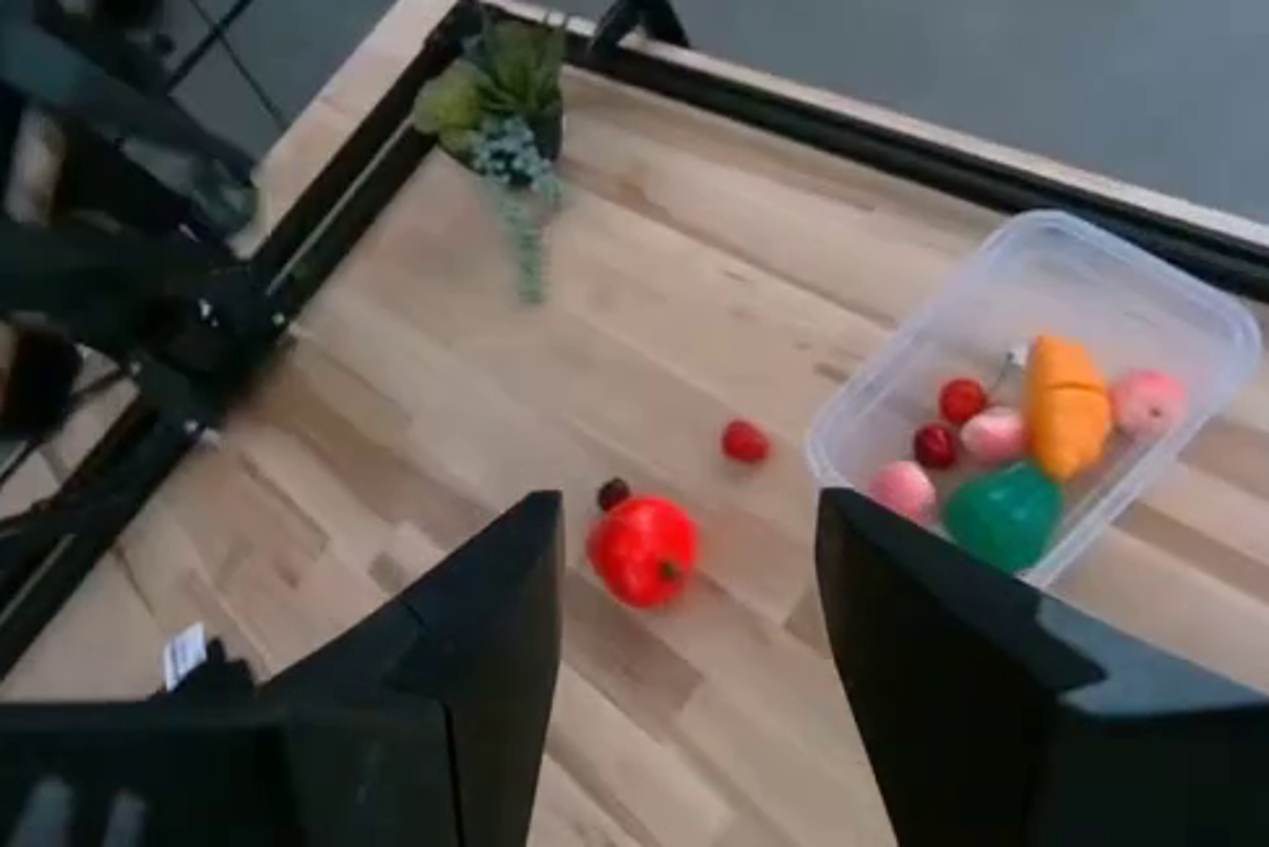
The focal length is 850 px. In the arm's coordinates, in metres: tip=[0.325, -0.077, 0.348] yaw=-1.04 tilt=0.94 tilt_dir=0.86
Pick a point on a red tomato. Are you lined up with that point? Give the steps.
Red tomato: at (642, 543)
Going straight down, the gripper lands at: (953, 757)
Gap right in the image ≈ -0.132 m
Gap up in the image ≈ 0.104 m
Image right, in the arm's axes = (cos(yaw), sin(yaw)) = (cos(-1.04), sin(-1.04)) = (0.506, -0.862)
Image up, in the arm's axes = (-sin(yaw), cos(yaw)) = (0.862, 0.506)
Move = gap right × image right + gap up × image up = -0.132 × (0.506, -0.862) + 0.104 × (0.862, 0.506) = (0.023, 0.166) m
Goal = tip + move = (0.325, -0.077) + (0.023, 0.166) = (0.348, 0.089) m
Length of the move = √(0.023² + 0.166²) = 0.168 m
Lined up (within 0.02 m)? 0.168 ≥ 0.02, so no
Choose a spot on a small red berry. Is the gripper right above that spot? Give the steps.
Small red berry: at (746, 444)
Going straight down, the gripper lands at: (953, 757)
Gap right in the image ≈ -0.081 m
Gap up in the image ≈ 0.165 m
Image right, in the arm's axes = (cos(yaw), sin(yaw)) = (cos(-1.04), sin(-1.04)) = (0.506, -0.862)
Image up, in the arm's axes = (-sin(yaw), cos(yaw)) = (0.862, 0.506)
Move = gap right × image right + gap up × image up = -0.081 × (0.506, -0.862) + 0.165 × (0.862, 0.506) = (0.101, 0.153) m
Goal = tip + move = (0.325, -0.077) + (0.101, 0.153) = (0.426, 0.076) m
Length of the move = √(0.101² + 0.153²) = 0.183 m
Lined up (within 0.02 m)? 0.183 ≥ 0.02, so no
